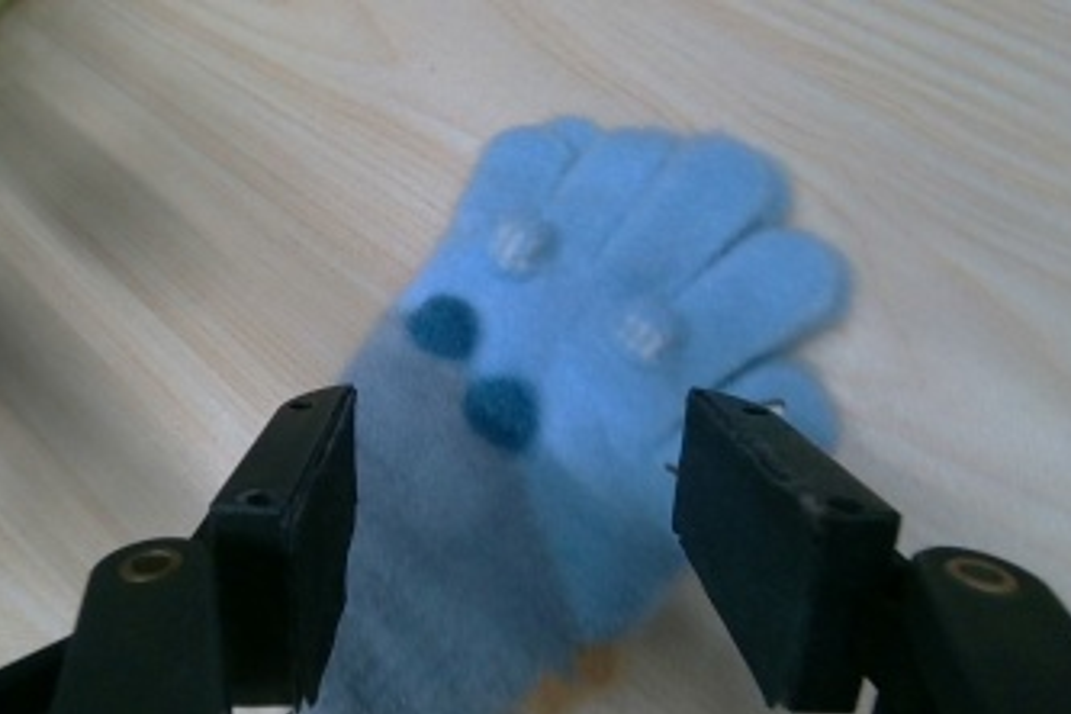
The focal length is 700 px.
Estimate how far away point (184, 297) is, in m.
0.176
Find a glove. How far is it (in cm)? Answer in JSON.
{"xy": [606, 339], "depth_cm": 13.3}
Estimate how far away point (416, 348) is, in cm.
13.6
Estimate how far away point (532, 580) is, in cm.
12.7
